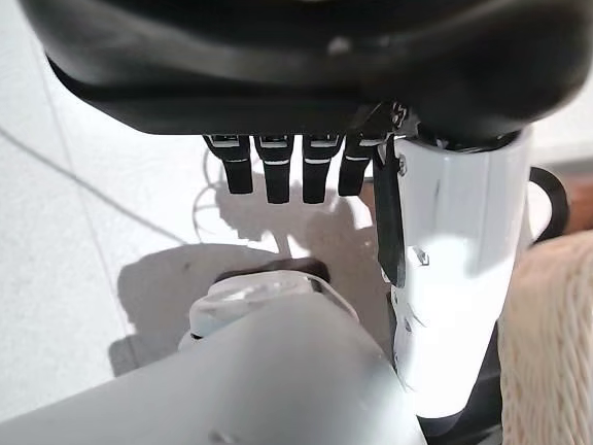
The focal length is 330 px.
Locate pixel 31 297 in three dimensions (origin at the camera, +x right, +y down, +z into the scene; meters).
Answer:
(-0.375, 0.105, 0.475)

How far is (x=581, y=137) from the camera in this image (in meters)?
0.533

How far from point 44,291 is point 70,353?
0.097 metres

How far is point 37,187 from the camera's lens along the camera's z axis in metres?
0.470

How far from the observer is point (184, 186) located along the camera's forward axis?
0.496 metres

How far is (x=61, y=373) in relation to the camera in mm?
483

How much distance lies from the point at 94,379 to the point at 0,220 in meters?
0.259

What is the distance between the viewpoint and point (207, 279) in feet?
1.648

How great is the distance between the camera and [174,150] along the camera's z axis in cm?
49.4

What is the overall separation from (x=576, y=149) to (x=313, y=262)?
46.0 cm

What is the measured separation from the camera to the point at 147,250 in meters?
0.490

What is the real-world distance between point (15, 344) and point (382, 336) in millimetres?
541

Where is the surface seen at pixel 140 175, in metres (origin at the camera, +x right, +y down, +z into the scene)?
(-0.226, -0.068, 0.487)

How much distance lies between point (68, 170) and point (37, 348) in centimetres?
25.8

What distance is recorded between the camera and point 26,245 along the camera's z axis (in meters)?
0.471

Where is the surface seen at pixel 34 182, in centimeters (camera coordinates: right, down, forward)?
(-36.6, -5.6, 47.0)

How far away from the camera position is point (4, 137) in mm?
464

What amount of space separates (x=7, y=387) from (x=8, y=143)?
34.5 centimetres
